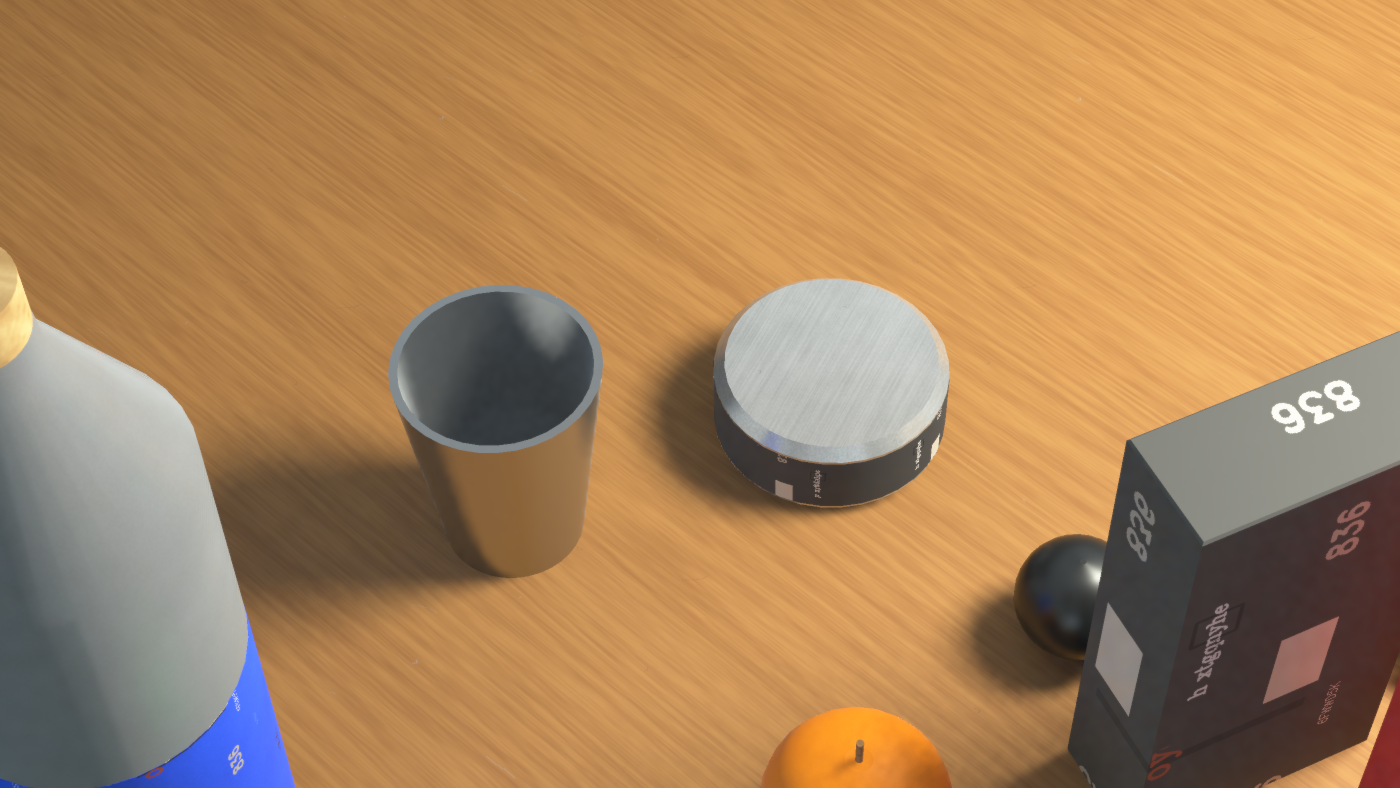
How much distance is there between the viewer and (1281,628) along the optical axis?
0.77 m

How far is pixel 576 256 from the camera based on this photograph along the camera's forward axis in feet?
3.30

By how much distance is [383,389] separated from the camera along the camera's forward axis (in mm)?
968

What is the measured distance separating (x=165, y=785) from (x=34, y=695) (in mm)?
63

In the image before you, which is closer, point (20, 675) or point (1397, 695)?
point (20, 675)

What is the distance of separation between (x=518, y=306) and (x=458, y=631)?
116mm

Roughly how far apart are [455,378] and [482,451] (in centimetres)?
6.8

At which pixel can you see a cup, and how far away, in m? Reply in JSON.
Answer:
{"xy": [496, 396], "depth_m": 0.916}

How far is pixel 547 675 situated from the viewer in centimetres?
89.0

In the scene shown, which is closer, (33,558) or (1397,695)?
(33,558)

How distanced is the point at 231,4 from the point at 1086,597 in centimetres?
46.6

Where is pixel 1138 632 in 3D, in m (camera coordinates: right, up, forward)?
(0.131, -0.071, 0.774)

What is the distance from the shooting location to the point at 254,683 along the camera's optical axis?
72.6 cm

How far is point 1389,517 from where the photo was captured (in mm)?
748

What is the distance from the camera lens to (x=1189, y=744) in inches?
31.73

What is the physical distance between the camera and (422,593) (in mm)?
912

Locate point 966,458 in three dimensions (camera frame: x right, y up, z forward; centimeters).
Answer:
(9.7, -2.4, 94.4)
